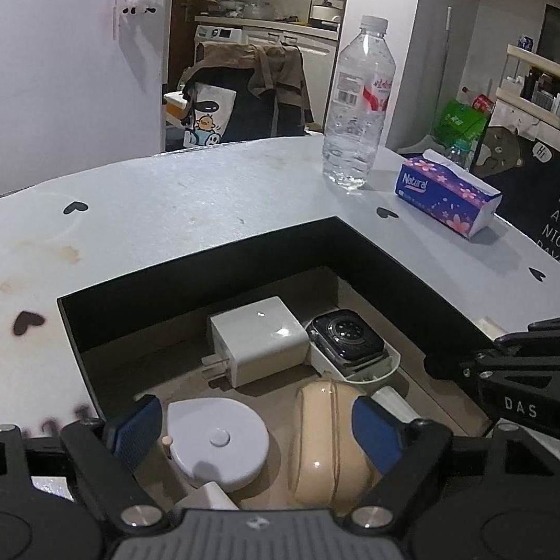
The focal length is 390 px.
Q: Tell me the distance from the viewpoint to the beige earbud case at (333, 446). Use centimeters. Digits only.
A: 16.7
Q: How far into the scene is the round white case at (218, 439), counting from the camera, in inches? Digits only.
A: 7.5
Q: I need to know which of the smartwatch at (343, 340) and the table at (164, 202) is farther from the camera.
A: table
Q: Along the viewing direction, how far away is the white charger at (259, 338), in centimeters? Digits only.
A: 23.0
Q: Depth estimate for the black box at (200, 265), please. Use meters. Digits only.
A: 0.228
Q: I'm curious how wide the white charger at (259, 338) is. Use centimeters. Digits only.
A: 6.4
